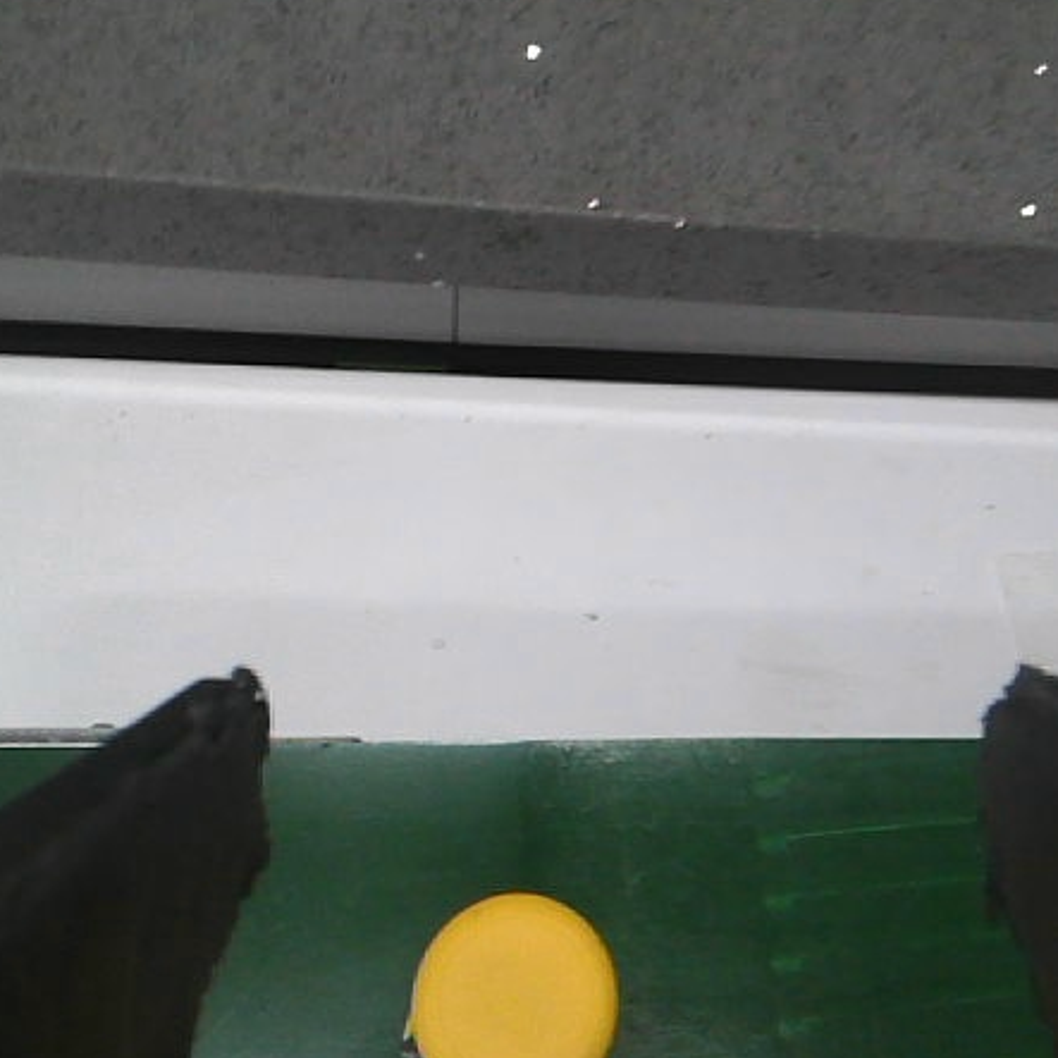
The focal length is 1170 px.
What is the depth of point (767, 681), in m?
0.407
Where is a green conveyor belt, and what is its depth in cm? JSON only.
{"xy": [779, 889], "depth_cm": 30.5}
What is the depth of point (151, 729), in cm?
9.2
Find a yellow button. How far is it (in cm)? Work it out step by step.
Location: (514, 1009)
Opposite edges: (414, 1001), (617, 1001)
Apparent size = 617 - 414 = 203 px
Actual size ≈ 4.0 cm
Depth = focal length * actual size / apparent size = 1170 * 4.0 / 203 = 23.1 cm
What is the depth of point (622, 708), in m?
0.394
